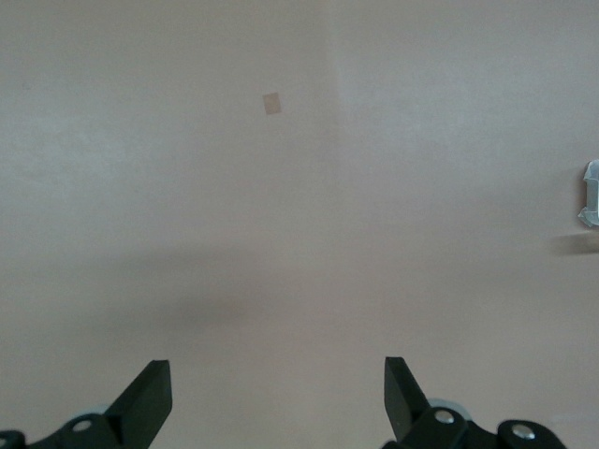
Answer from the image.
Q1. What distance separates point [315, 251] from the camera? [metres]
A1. The camera is 0.58 m from point [315, 251].

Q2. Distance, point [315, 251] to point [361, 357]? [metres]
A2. ~0.20 m

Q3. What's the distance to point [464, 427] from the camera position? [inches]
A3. The camera is 4 in from point [464, 427].

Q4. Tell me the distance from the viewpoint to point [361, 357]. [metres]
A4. It's 0.60 m away.

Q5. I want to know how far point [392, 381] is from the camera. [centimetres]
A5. 14 cm.

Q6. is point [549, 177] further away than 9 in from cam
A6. yep

